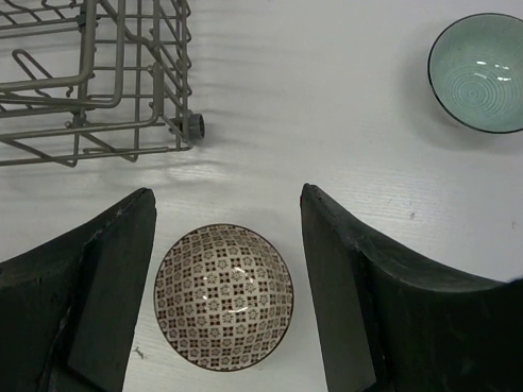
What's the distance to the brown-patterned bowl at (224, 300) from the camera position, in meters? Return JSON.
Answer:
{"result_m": 0.390}
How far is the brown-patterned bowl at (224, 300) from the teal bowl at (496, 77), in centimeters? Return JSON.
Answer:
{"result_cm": 33.4}
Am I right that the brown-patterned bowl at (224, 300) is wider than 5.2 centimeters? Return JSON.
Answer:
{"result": true}
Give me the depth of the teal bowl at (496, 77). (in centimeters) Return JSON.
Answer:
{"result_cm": 39.9}
